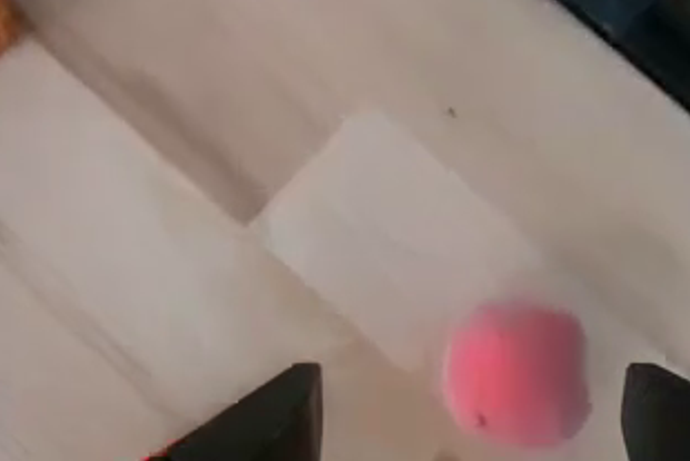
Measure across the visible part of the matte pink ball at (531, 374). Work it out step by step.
Physical size ≈ 3.1 cm
Edges: (444, 374), (584, 374)
Size in pixels = 584 − 444 = 140 px
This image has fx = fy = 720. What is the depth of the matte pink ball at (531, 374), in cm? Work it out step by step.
Depth = focal length × physical size / size in pixels = 720 × 3.1 / 140 = 15.9 cm
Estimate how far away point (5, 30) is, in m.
0.170
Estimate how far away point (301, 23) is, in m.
0.178
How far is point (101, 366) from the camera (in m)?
0.168
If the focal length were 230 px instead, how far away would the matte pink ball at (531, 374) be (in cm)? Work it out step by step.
Depth = focal length × physical size / size in pixels = 230 × 3.1 / 140 = 5.1 cm
